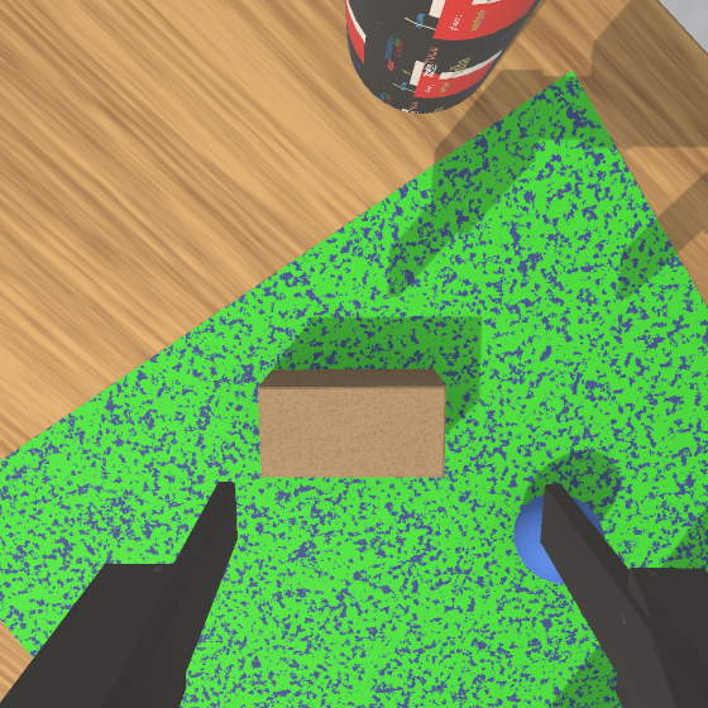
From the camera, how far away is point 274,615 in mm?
294

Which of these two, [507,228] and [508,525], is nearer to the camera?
[507,228]

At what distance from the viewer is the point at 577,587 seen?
0.15 meters

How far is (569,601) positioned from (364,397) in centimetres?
16.1

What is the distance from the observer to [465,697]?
11.85 inches

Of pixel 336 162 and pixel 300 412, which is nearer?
pixel 300 412

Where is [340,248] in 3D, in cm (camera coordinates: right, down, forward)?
(-0.6, -4.9, 26.4)

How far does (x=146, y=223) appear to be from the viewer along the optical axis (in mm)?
264

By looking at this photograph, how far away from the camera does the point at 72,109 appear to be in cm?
25.6

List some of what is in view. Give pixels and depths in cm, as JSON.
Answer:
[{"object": "box", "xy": [352, 424], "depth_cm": 23.7}]

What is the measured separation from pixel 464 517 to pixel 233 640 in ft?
0.45

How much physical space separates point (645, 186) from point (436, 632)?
24.0 centimetres

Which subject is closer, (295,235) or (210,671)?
(295,235)

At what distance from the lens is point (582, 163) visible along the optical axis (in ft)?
0.84

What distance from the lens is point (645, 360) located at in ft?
0.89

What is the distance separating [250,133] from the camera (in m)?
0.26

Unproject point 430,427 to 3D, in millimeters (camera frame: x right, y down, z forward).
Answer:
(32, 31, 237)

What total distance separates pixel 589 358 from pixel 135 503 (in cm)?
23.3
